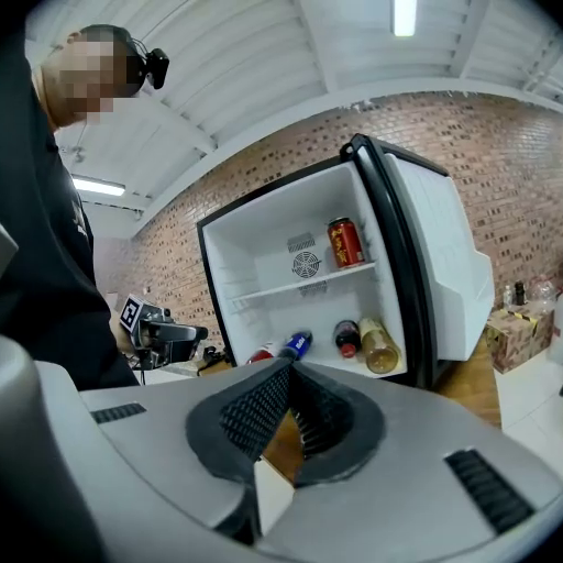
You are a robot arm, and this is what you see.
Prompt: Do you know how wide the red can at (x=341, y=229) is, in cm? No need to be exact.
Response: 7 centimetres

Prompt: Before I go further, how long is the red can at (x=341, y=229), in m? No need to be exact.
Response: 0.13 metres

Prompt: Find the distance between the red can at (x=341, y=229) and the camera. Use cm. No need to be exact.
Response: 41 centimetres

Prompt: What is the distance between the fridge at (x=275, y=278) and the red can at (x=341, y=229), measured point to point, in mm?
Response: 323 millimetres

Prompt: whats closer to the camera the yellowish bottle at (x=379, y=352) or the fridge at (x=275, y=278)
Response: The yellowish bottle

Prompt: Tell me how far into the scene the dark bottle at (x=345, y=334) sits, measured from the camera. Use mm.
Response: 437 millimetres

